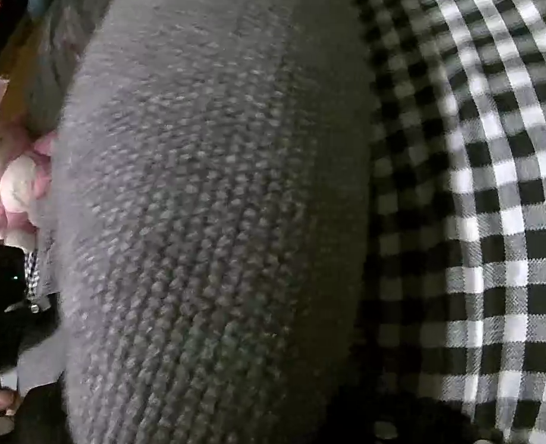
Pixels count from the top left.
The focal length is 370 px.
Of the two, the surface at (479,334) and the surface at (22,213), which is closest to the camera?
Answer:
the surface at (479,334)
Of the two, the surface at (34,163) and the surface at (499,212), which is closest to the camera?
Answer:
the surface at (499,212)
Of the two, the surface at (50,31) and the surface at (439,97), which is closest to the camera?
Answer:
the surface at (439,97)
